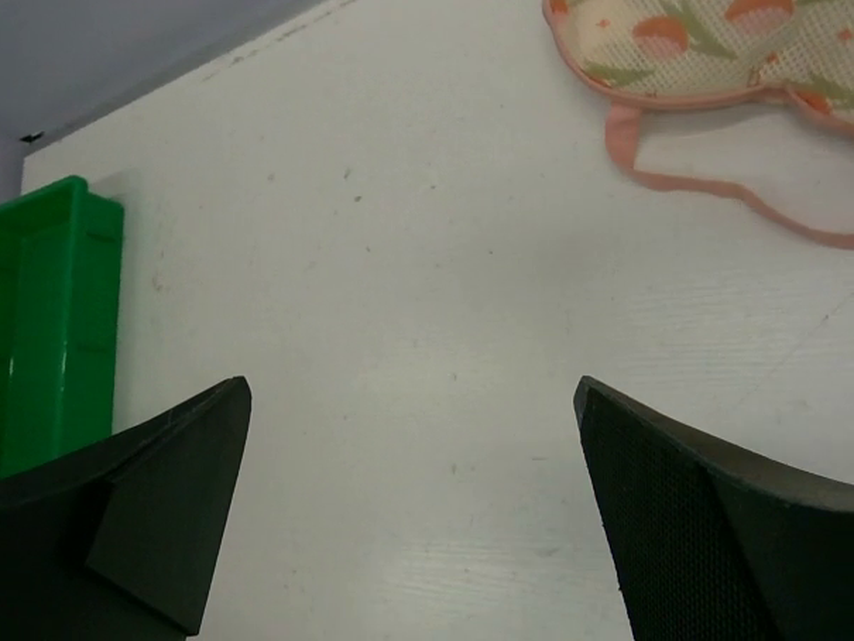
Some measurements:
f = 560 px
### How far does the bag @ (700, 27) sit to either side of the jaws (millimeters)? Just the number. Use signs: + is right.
155

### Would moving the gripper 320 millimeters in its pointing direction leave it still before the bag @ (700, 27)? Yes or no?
No.

